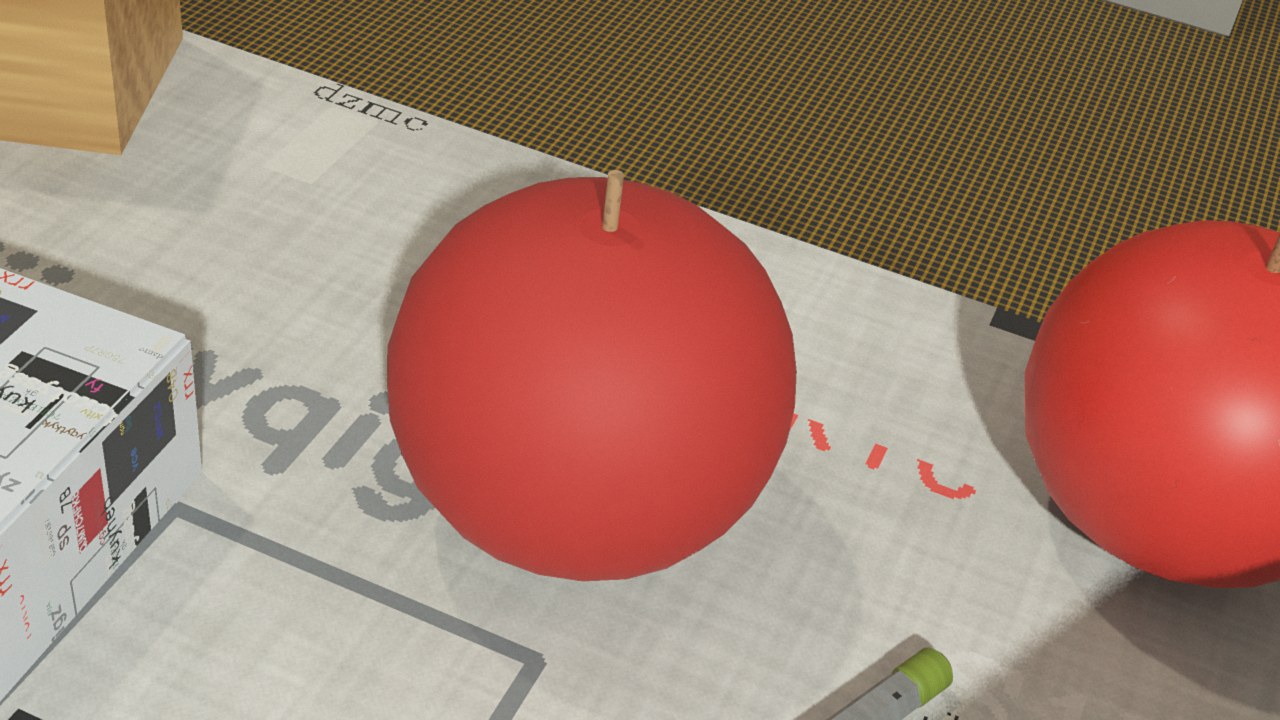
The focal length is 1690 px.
Tell me the distance between the camera and the spot at pixel <186, 22>. Use centimeters. Roughly is fine. Write numbers in words. one hundred seventy-one centimetres
What's the distance from my viewpoint to the spot at pixel <38, 440>, in centimeters? Roughly is fine. Write numbers in words. twenty-seven centimetres
How much distance separates the camera from the spot at pixel <643, 243>, in centimeters? Roughly is fine. Write numbers in words. twenty-seven centimetres
The spot at pixel <1095, 40> vs the spot at pixel <98, 444>: is the first one farther from the camera? Reply YES or NO. YES
what is distance between the spot at pixel <621, 484> and the spot at pixel <186, 22>
Use centimeters. Roughly is fine. Write numbers in words. one hundred fifty-six centimetres
Work out how far the spot at pixel <38, 440> is from the spot at pixel <643, 243>. Use centimeters. Roughly is fine. Write numbers in words. ten centimetres
Could you estimate how far the spot at pixel <621, 484> is from the camera, in centimeters? Roughly is fine. Write numbers in words. twenty-six centimetres
Please tell me the depth of the spot at pixel <365, 618> as seen from the camera. Use centimeters. Roughly is fine. Write numbers in words. twenty-nine centimetres
